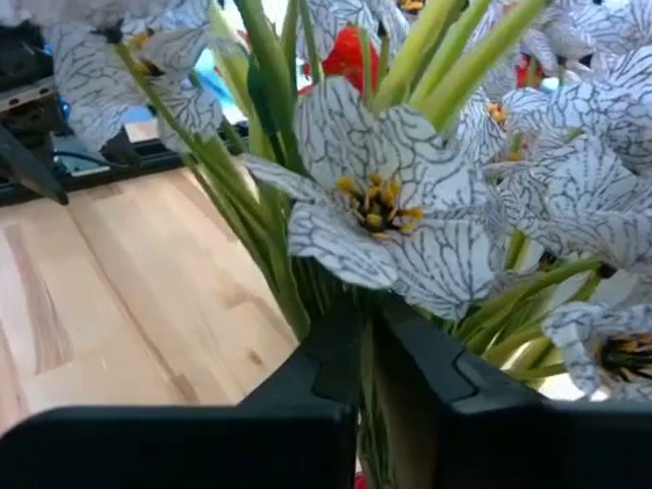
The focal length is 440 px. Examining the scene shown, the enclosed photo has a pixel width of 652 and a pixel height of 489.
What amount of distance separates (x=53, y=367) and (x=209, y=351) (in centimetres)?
12.9

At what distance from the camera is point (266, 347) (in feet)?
1.39

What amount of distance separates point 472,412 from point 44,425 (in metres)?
0.05

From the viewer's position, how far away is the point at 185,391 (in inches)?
14.79

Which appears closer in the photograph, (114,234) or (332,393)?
(332,393)

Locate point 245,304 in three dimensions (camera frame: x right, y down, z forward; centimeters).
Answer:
(-8.4, 6.3, 46.5)

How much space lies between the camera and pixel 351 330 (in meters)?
0.08

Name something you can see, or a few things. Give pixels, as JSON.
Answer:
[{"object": "red blossom", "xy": [347, 57]}, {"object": "pale blue-white veined artificial blossoms", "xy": [375, 216]}]

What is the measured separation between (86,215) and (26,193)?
0.08 meters

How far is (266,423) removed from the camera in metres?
0.03

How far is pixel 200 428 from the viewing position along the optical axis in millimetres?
34

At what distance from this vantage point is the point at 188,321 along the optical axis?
0.44 m

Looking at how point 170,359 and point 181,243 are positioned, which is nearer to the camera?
point 170,359

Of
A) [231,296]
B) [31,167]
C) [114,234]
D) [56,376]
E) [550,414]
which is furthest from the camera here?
[114,234]

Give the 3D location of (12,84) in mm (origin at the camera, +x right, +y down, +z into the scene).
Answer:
(-203, -104, 286)

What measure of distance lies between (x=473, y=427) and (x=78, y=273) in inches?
19.81

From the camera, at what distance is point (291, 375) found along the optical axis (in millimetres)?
65

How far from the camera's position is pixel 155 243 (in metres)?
0.53
